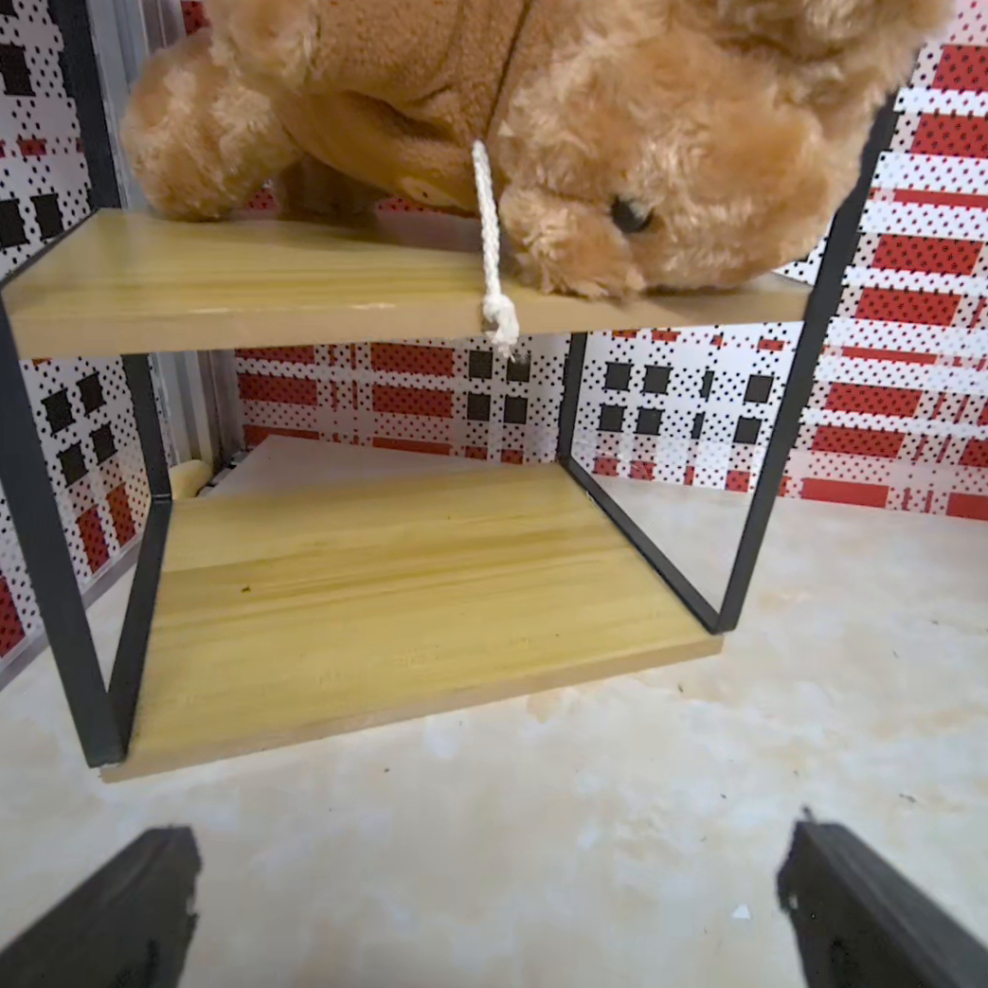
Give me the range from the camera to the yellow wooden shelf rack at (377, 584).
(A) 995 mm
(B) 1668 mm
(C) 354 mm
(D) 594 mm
(C) 354 mm
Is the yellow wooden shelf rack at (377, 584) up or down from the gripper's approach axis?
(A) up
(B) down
(B) down
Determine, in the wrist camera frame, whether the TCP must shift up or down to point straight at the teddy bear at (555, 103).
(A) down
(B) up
(B) up
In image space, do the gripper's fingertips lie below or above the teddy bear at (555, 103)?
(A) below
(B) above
(A) below
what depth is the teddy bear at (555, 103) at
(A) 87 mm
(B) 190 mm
(B) 190 mm
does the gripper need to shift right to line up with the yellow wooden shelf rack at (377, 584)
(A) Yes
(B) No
(B) No
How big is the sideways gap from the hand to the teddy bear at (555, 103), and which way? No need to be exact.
right by 20 mm
